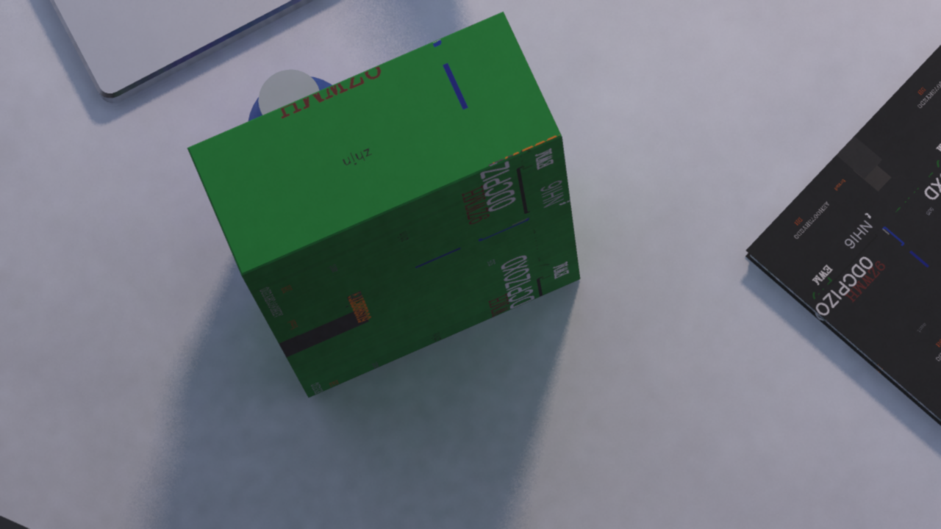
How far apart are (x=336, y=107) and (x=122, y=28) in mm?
291

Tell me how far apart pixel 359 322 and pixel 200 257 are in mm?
144

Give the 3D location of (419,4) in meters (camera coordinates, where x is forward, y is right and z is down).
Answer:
(1.521, -0.027, -0.139)

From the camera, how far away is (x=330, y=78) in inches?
59.56

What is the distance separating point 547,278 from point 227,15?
22.9cm

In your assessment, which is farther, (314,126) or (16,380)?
(16,380)

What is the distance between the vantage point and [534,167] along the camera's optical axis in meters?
1.272

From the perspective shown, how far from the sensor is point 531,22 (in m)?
1.513

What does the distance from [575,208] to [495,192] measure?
0.205 m

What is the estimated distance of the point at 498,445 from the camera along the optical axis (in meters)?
1.452

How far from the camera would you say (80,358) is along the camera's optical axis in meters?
1.480

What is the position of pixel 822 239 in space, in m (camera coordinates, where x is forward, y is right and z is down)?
(1.457, 0.180, -0.013)

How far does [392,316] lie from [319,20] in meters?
0.207

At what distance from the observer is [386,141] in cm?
125.4

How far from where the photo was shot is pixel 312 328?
1.357 m

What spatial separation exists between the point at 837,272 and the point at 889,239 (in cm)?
3.2

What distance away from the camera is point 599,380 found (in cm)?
145.7

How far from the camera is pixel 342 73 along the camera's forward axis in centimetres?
151.3

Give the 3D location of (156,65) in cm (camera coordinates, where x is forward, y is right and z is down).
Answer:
(150.9, -16.6, -10.5)

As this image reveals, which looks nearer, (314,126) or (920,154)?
(314,126)
